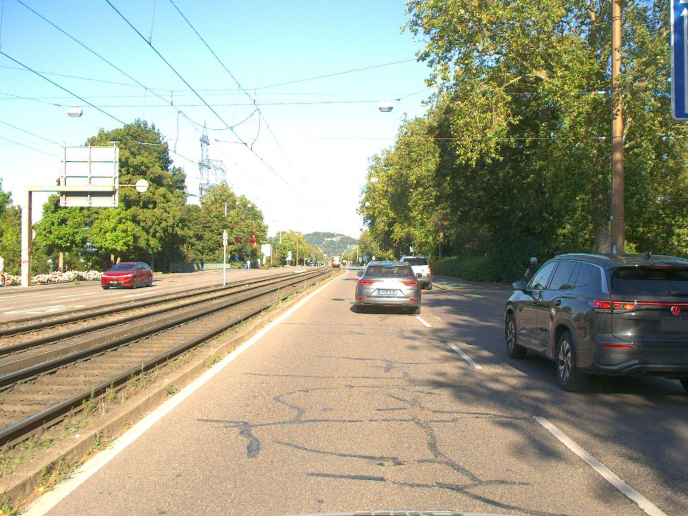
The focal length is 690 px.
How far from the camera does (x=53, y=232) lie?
54.1m

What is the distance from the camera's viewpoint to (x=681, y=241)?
31.1 metres

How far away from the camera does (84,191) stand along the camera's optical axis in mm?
42949

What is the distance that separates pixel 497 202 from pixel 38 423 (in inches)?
1385

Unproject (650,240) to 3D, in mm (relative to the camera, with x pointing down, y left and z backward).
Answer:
(-947, -17307, -38536)

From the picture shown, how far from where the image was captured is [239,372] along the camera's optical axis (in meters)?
9.46

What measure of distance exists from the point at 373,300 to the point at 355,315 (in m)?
1.29

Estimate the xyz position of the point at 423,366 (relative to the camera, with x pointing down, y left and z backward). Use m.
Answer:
(1.52, -1.17, -10.17)

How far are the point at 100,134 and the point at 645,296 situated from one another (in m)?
76.6

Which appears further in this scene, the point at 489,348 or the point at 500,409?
the point at 489,348

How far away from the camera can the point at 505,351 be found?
473 inches

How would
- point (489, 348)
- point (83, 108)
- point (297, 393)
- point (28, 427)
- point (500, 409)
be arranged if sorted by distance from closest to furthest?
point (28, 427), point (500, 409), point (297, 393), point (489, 348), point (83, 108)

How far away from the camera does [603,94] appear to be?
24822 mm

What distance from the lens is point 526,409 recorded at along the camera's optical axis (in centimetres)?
727

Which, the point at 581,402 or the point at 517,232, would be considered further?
the point at 517,232

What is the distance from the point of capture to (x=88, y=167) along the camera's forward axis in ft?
143

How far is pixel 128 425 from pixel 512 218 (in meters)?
31.5

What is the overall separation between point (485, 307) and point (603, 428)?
17169 mm

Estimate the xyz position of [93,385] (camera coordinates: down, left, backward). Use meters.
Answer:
(1.71, 3.52, -9.94)

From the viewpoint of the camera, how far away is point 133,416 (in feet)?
21.1

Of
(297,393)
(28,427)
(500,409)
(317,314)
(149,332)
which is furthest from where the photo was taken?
(317,314)

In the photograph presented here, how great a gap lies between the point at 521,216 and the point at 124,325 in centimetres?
2280

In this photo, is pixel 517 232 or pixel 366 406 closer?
pixel 366 406
